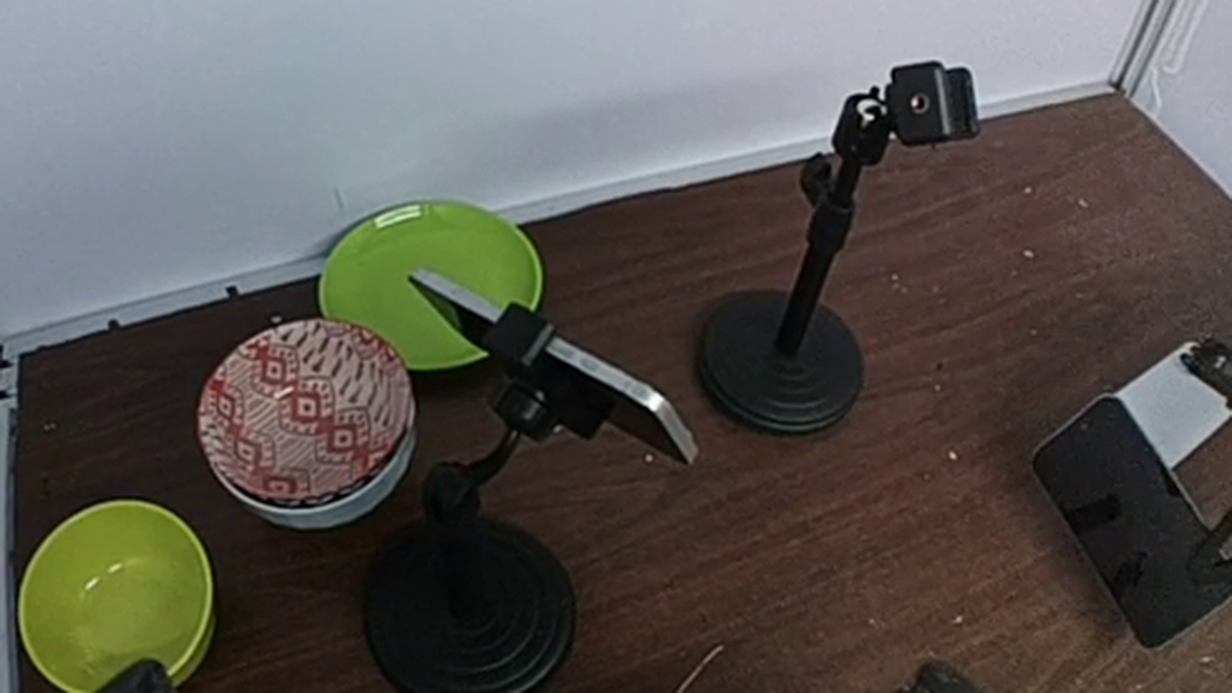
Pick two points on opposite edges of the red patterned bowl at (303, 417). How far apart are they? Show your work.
True size ≈ 11.9 cm
Opposite edges: (202, 447), (408, 378)
Size in pixels = sqrt((408 - 202)^2 + (447 - 378)^2) = 217 px
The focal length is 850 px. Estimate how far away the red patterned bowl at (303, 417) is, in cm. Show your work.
Depth = focal length * true size / size in pixels = 850 * 11.9 / 217 = 46.6 cm
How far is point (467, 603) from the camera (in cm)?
40.4
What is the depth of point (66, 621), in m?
0.395
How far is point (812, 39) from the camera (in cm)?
64.2
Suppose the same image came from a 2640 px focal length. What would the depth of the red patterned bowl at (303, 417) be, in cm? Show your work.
Depth = focal length * true size / size in pixels = 2640 * 11.9 / 217 = 144.8 cm
